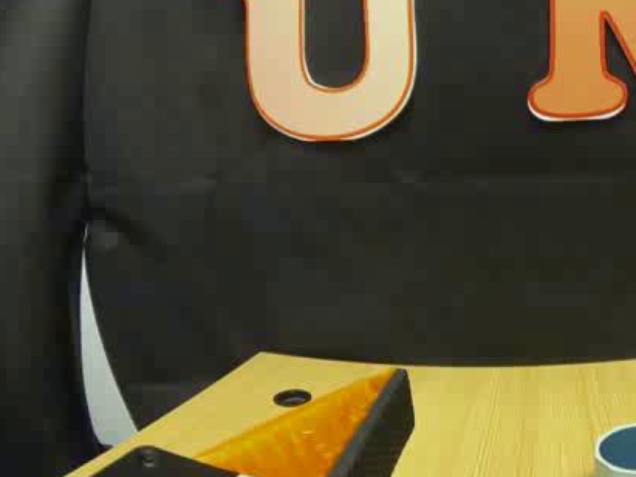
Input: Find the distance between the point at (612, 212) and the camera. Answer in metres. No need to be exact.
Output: about 0.56 metres
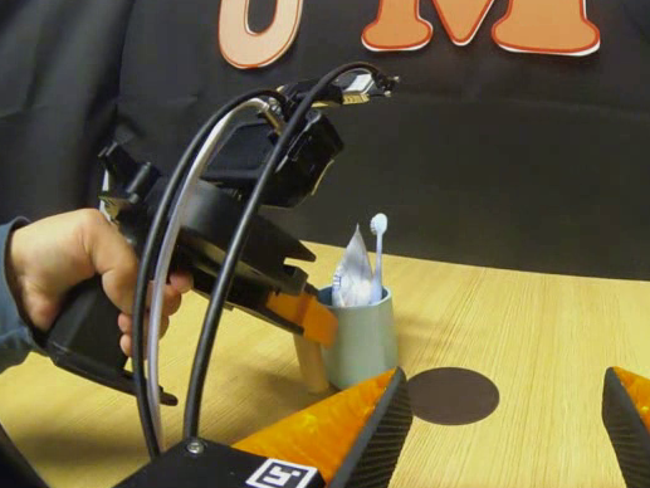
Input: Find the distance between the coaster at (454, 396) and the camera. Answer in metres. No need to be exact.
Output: about 0.35 metres
